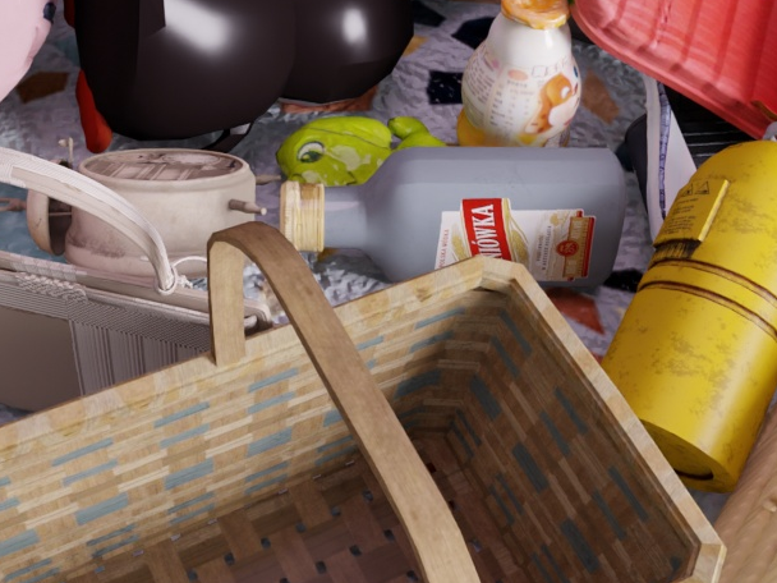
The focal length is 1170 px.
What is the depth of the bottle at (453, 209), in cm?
56.9
